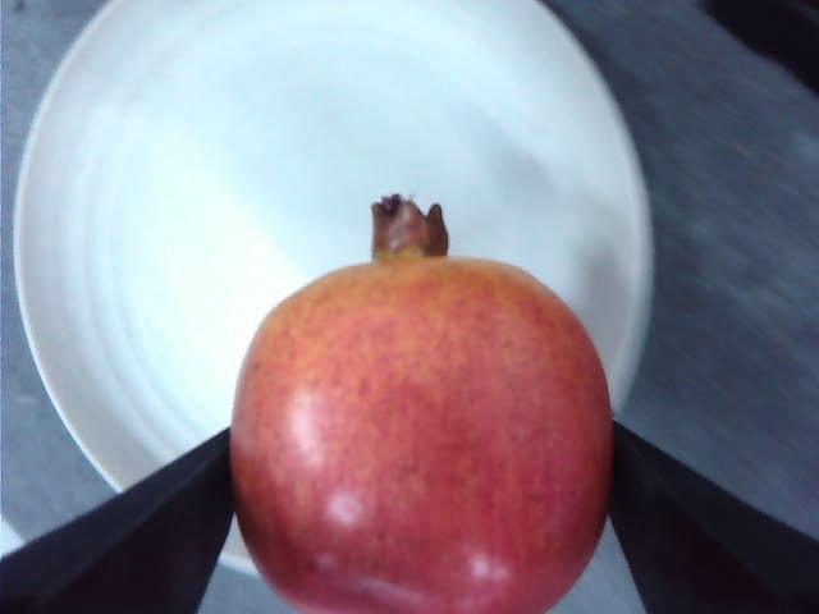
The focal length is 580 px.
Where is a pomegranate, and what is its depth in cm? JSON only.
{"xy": [422, 429], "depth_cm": 8.7}
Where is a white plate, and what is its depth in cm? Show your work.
Pixel: (218, 141)
Edge pixels: (16, 261), (635, 159)
Size in pixels = sqrt((635 - 16)^2 + (261 - 159)^2) = 627 px
Actual size: about 20.6 cm
Distance from the camera = focal length * actual size / size in pixels = 580 * 20.6 / 627 = 19.1 cm
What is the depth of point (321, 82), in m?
0.201
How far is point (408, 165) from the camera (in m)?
0.198
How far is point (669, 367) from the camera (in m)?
0.191
